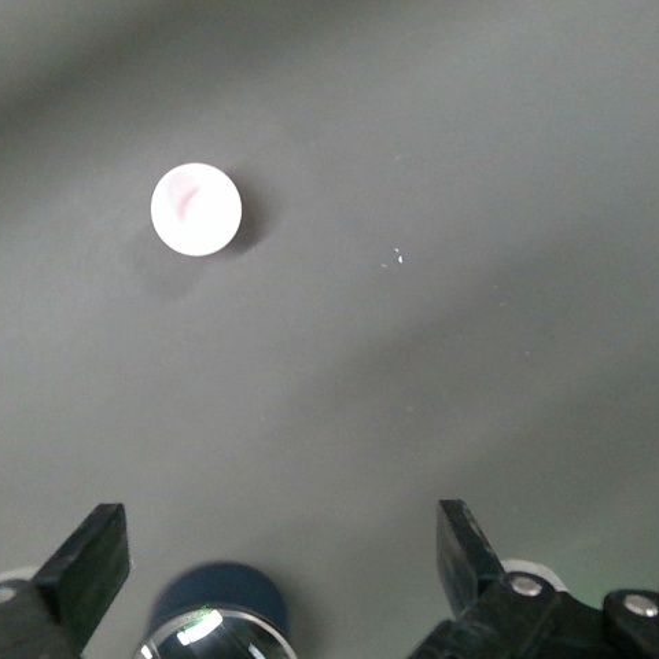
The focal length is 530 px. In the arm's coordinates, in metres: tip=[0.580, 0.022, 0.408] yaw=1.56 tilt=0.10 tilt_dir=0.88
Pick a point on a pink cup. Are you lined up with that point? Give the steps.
Pink cup: at (197, 212)
Where the gripper would land: (278, 336)
Gap right in the picture ≈ -0.077 m
Gap up in the picture ≈ 0.131 m
Picture right, in the arm's axes = (cos(yaw), sin(yaw)) = (cos(1.56), sin(1.56)) = (0.011, 1.000)
Picture up, in the arm's axes = (-sin(yaw), cos(yaw)) = (-1.000, 0.011)
Move = gap right × picture right + gap up × picture up = -0.077 × (0.011, 1.000) + 0.131 × (-1.000, 0.011) = (-0.132, -0.076) m
Goal = tip + move = (0.580, 0.022) + (-0.132, -0.076) = (0.448, -0.054) m
Distance to move = √((-0.132)² + (-0.076)²) = 0.152 m
Lined up (within 0.02 m)? 0.152 ≥ 0.02, so no
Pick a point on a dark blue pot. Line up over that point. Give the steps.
Dark blue pot: at (216, 603)
Where the gripper would land: (278, 336)
Gap right in the picture ≈ -0.073 m
Gap up in the picture ≈ -0.265 m
Picture right, in the arm's axes = (cos(yaw), sin(yaw)) = (cos(1.56), sin(1.56)) = (0.011, 1.000)
Picture up, in the arm's axes = (-sin(yaw), cos(yaw)) = (-1.000, 0.011)
Move = gap right × picture right + gap up × picture up = -0.073 × (0.011, 1.000) + (-0.265) × (-1.000, 0.011) = (0.264, -0.076) m
Goal = tip + move = (0.580, 0.022) + (0.264, -0.076) = (0.844, -0.054) m
Distance to move = √(0.264² + (-0.076)²) = 0.275 m
Lined up already (within 0.02 m)? 0.275 ≥ 0.02, so no
